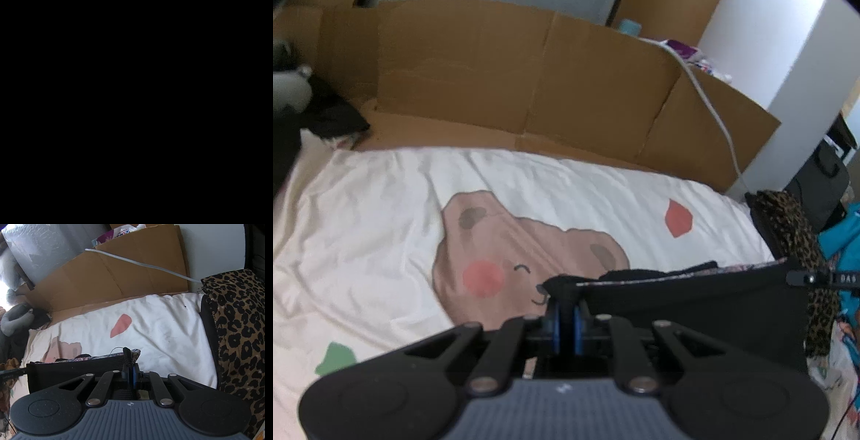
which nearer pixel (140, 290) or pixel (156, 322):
Pixel (156, 322)
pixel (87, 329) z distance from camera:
38.0 cm
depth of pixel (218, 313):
16.5 cm
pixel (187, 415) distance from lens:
4.5 cm
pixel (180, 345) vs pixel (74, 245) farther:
Pixel (74, 245)
